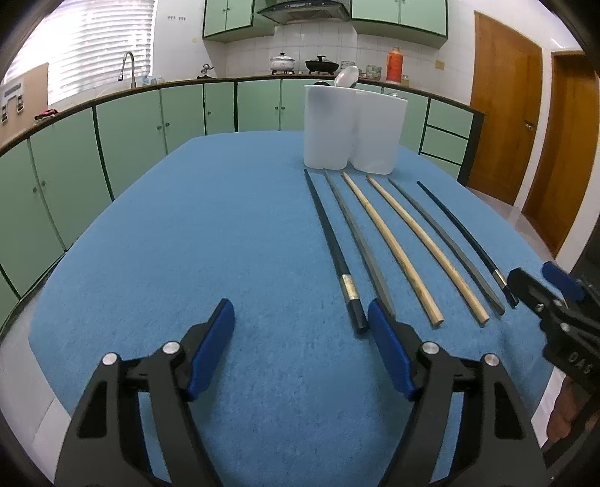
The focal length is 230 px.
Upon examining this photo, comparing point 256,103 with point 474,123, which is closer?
point 474,123

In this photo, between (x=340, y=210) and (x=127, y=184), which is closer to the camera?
(x=340, y=210)

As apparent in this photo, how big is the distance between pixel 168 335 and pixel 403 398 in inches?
5.09

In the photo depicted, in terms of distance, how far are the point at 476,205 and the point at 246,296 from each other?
351 millimetres

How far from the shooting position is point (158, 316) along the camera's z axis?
116 millimetres

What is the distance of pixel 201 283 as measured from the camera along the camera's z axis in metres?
0.141

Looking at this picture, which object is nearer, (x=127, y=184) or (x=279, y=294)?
(x=279, y=294)

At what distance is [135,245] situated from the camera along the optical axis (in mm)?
166

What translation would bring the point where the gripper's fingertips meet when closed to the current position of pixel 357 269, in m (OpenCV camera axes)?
(0.040, -0.018, 0.029)

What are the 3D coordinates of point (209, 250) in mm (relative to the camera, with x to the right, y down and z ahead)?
(-71, 3, 167)

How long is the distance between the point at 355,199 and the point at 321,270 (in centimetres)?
12.3

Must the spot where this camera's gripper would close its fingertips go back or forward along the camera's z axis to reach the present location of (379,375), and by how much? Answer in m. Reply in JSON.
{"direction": "back", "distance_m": 0.032}

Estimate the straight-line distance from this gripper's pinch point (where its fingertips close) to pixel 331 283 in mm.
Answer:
28

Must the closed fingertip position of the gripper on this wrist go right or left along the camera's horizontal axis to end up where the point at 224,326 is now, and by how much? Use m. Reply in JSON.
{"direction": "left", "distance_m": 0.037}

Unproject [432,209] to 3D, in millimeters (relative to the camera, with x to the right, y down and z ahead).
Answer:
(160, -44, 247)

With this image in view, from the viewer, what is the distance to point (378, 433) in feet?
0.242

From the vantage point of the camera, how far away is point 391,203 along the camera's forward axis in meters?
0.239

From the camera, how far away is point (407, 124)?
145.7 cm

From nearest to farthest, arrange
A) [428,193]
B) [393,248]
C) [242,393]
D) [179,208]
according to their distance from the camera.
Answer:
[242,393] < [393,248] < [179,208] < [428,193]

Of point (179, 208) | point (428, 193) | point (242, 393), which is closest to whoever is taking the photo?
point (242, 393)

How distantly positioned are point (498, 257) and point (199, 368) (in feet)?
0.894

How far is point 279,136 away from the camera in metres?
0.493

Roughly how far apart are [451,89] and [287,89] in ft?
5.193

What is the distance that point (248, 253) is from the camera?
0.167 meters

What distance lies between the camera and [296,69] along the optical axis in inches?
75.13

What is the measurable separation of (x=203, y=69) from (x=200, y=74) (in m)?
0.093

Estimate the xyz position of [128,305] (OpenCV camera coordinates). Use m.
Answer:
(-0.115, 0.040, 0.118)
